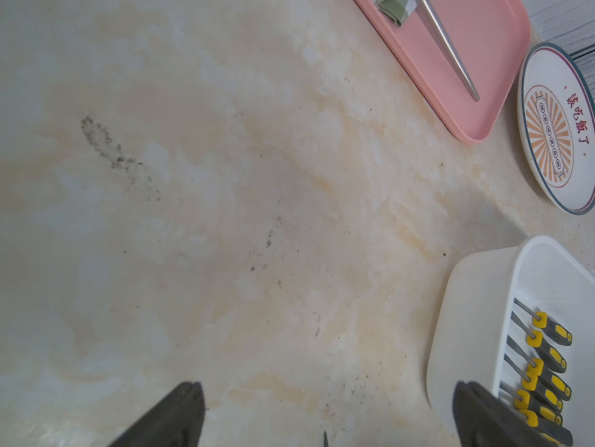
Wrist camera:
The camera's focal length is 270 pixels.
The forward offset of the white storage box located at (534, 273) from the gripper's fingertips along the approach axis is 140 mm.
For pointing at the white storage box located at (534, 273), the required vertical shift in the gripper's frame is down.
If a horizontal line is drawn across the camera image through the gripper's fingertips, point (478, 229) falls above it.
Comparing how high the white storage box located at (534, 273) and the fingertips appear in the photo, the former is higher.
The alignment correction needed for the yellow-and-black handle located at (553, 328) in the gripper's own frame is 253 mm right and 128 mm down.
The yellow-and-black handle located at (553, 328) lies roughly 321 mm from the fingertips.
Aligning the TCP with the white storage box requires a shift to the right.
